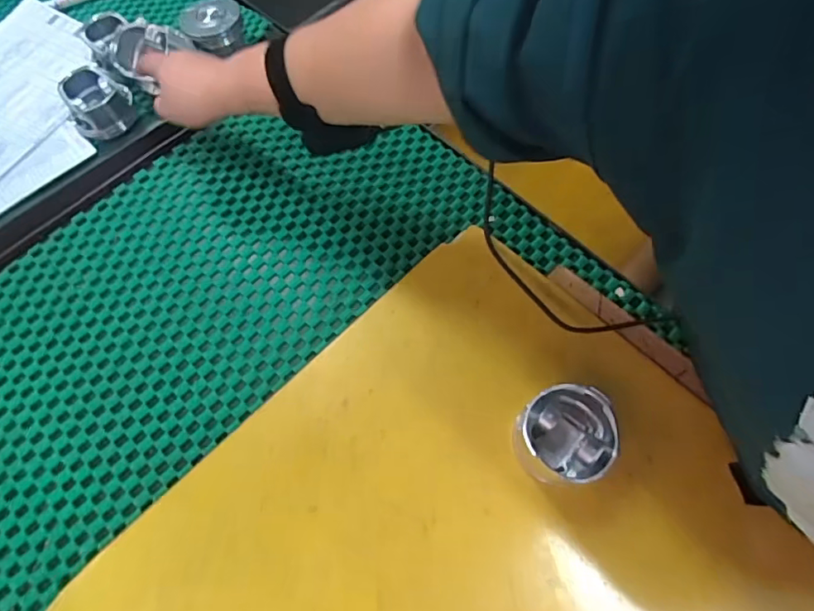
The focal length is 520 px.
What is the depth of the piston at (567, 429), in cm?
42.1
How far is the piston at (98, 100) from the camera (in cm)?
62.5
